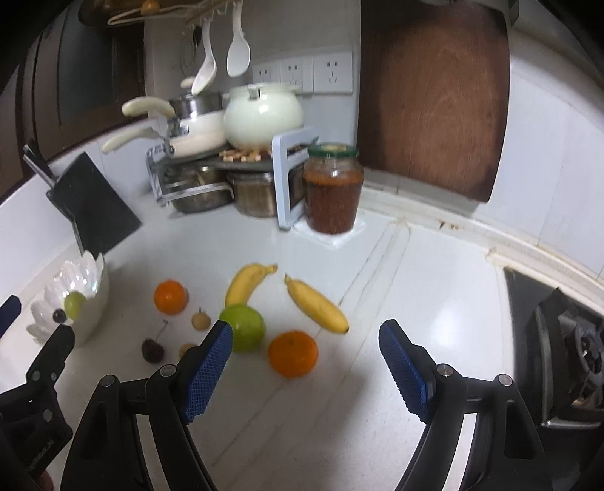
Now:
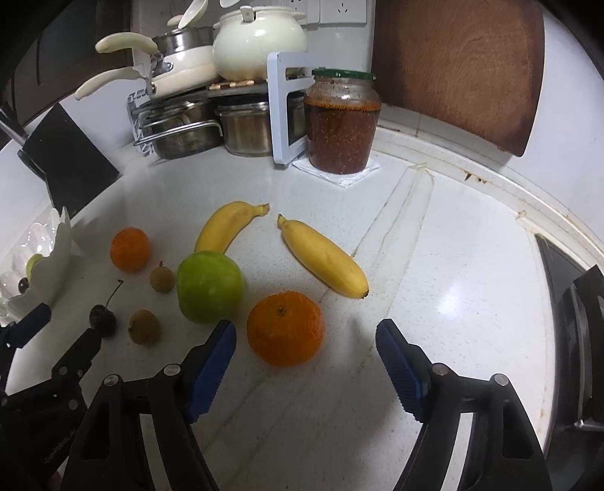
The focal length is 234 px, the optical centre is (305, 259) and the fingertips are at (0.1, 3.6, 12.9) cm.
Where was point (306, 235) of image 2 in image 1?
[305, 291]
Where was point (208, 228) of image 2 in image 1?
[234, 286]
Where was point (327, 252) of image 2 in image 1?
[320, 303]
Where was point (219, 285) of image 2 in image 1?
[248, 328]
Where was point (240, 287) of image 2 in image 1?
[262, 329]
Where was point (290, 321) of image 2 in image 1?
[296, 348]
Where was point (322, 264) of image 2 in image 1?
[316, 311]
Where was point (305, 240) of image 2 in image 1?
[304, 295]
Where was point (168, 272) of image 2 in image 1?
[207, 317]
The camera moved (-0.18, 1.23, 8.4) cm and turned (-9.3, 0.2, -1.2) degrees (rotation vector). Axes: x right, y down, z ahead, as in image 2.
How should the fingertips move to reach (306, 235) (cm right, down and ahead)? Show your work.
Same point in image 1: (305, 291)
Lens distortion: small
Corrected for the turn = (305, 291) rotated by (9.3, -0.2, 1.2) degrees = (304, 253)
Parallax in y = 253 − 235 = 18 px
Pixels from centre = 253 − 259 = -6 px
Depth = (focal length × move down − pixels from centre × move ahead) ÷ parallax = (234 × 1.23 − (-6) × 8.4) ÷ 18 = (287.82 − (-50.4)) ÷ 18 = 338.22 ÷ 18 = 18.8 cm
Right of the camera = (x − centre x) × depth ÷ focal length = (306 − 305) × 18.8 ÷ 234 = 0.1 cm
Down from the camera = (y − centre y) × depth ÷ focal length = (235 − 259) × 18.8 ÷ 234 = -1.9 cm
Offset = (right, down, depth) − fingertips = (0.1, -1.9, 18.8) − (0.1, 3.6, 12.9) = (0.0, -5.5, 5.9) cm
Is that point where the fingertips would close? no
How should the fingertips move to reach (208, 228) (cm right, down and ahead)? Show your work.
Same point in image 1: (234, 286)
Lens distortion: too large to triangulate
Depth ≈ 19.6 cm
Right of the camera ≈ -8.7 cm
Down from the camera ≈ -2.8 cm
Offset = (right, down, depth) − fingertips = (-8.7, -2.8, 19.6) − (0.1, 3.6, 12.9) = (-8.8, -6.4, 6.7) cm
Is that point where the fingertips would close? no
